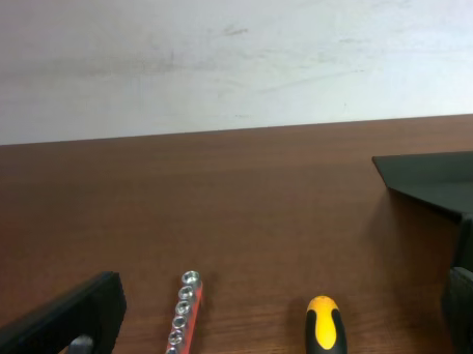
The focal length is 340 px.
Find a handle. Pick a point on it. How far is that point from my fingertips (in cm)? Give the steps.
Where the fingertips would meet: pixel (281, 287), depth ≈ 9.5 cm
Handle: pixel (324, 327), depth ≈ 23.4 cm
Forward = object depth − fingertip depth = 23.4 − 9.5 = 13.9 cm
Right of the fingertips ≈ 2.8 cm
Down from the fingertips ≈ 7.7 cm
Total distance = √(forward² + right² + down²) = √(13.9² + 2.8² + 7.7²) = 16.1 cm
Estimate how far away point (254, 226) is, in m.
0.379
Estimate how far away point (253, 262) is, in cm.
33.1
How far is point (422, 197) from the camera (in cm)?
38.4
